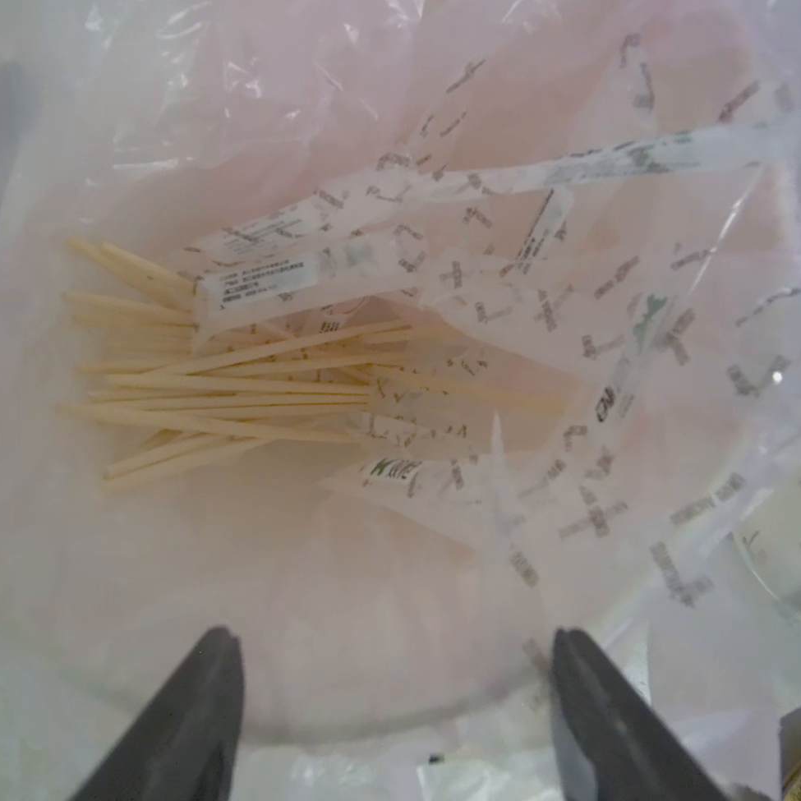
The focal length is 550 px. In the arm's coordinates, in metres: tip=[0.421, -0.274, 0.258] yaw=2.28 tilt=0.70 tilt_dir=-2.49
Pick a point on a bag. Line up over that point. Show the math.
Bag: pixel (343, 29)
Spot straight below the gripper: (366, 527)
Offset right in the image ≈ -0.009 m
Offset up in the image ≈ 0.155 m
Image right, in the arm's axes = (cos(yaw), sin(yaw)) = (cos(2.28), sin(2.28)) = (-0.651, 0.759)
Image up, in the arm's axes = (-sin(yaw), cos(yaw)) = (-0.759, -0.651)
Move = offset right × image right + offset up × image up = -0.009 × (-0.651, 0.759) + 0.155 × (-0.759, -0.651) = (-0.112, -0.108) m
Goal = tip + move = (0.421, -0.274) + (-0.112, -0.108) = (0.309, -0.382) m
Distance to move = √((-0.112)² + (-0.108)²) = 0.156 m
Lined up before moving (within 0.02 m)? 0.156 ≥ 0.02, so no
